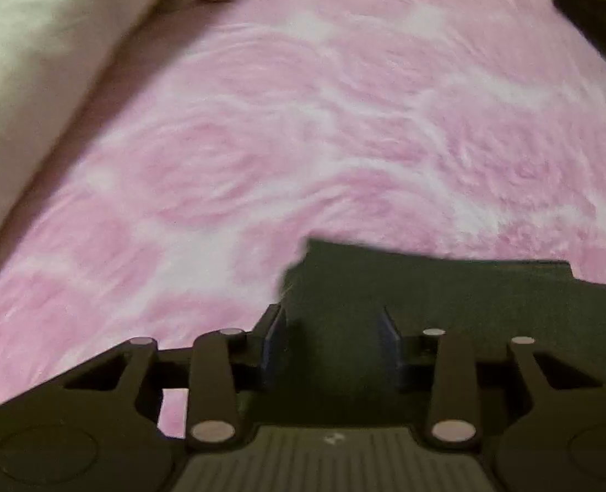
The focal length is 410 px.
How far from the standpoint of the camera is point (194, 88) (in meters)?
0.372

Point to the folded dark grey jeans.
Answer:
[480,305]

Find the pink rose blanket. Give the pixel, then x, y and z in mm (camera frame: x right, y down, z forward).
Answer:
(342, 112), at (35, -120, 351)

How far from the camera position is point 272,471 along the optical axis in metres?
0.055

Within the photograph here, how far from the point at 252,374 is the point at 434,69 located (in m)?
0.377

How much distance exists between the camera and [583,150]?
31.9 centimetres

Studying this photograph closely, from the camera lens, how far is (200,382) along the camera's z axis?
82 mm

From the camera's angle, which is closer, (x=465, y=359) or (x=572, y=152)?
(x=465, y=359)

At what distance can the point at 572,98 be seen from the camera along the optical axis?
0.348m

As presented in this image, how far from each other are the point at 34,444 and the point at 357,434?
0.057 metres

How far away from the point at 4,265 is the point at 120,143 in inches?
6.20

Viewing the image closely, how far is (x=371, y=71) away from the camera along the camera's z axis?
374mm

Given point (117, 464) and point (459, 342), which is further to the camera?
point (459, 342)

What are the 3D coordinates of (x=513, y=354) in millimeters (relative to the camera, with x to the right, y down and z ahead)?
(49, 26, 85)

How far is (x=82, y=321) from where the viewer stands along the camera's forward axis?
268 millimetres

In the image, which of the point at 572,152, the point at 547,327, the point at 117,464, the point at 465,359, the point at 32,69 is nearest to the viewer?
the point at 117,464

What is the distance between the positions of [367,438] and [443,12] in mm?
506

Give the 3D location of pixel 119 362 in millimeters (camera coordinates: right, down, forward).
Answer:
(-45, 29, 90)

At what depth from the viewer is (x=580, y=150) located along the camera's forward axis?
12.57 inches
